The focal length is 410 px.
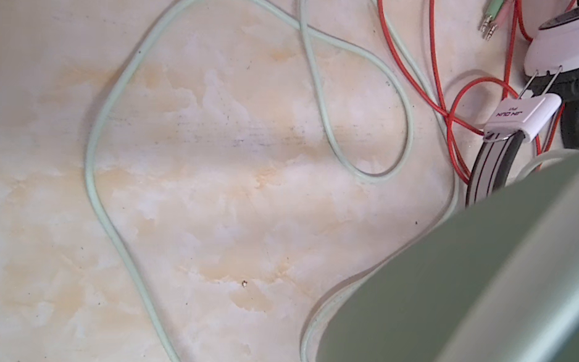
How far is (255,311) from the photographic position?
0.858 ft

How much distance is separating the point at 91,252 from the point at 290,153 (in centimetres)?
12.7

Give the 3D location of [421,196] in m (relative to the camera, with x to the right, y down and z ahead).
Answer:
(0.104, 0.012, 0.314)

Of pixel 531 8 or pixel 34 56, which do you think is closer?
pixel 34 56

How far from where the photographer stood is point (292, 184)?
274mm

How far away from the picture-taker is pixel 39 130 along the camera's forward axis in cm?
22.3

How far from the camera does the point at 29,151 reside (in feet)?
0.726

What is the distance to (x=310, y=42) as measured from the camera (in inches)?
11.08

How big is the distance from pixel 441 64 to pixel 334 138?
0.367ft

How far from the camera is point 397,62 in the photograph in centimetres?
30.4

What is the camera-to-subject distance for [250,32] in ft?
0.875

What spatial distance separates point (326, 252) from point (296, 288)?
0.102 feet

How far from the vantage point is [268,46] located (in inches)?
10.65

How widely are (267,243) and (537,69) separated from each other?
0.810 feet

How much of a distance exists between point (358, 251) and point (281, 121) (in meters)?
0.100

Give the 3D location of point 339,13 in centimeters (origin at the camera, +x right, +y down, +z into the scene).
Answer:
(3.6, -10.4, 29.0)

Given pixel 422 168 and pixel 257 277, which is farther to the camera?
pixel 422 168

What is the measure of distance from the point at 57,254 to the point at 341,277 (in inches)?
6.72

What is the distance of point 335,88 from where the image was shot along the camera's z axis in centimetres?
28.8

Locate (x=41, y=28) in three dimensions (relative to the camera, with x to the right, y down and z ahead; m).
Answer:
(-0.122, -0.069, 0.226)

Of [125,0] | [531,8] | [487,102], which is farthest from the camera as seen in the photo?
[531,8]

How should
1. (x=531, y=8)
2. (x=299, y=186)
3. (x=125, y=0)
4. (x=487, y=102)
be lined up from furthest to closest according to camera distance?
(x=531, y=8) → (x=487, y=102) → (x=299, y=186) → (x=125, y=0)
